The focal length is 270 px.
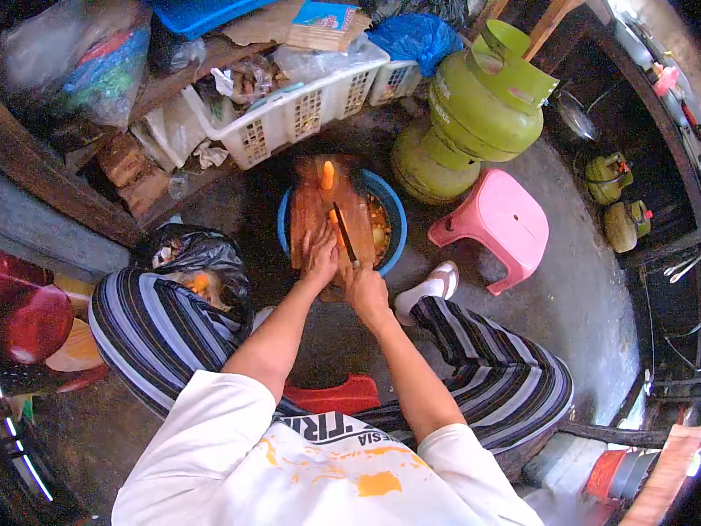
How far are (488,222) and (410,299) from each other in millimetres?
281

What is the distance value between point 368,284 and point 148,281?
34.6 cm

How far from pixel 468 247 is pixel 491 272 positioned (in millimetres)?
119

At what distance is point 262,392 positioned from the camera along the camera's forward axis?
26.1cm

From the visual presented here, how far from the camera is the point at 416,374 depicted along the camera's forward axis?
345 millimetres

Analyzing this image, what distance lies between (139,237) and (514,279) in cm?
94.1

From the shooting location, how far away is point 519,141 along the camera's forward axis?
0.408m

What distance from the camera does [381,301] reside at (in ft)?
1.486

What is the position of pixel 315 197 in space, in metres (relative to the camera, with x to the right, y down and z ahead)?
(-0.083, -0.154, 0.618)

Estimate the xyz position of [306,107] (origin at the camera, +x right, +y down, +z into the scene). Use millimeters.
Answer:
(-75, -269, 408)

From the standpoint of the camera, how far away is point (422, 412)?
323 millimetres

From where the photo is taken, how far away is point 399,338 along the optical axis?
39.8 cm

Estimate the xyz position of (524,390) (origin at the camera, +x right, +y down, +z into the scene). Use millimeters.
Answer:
(269, 197, 318)

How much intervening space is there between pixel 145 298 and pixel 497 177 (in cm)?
82.6

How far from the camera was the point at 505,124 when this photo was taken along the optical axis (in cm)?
37.9

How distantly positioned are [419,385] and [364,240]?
1.186 ft

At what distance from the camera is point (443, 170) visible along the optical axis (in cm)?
63.8

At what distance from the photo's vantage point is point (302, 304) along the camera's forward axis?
0.441 m
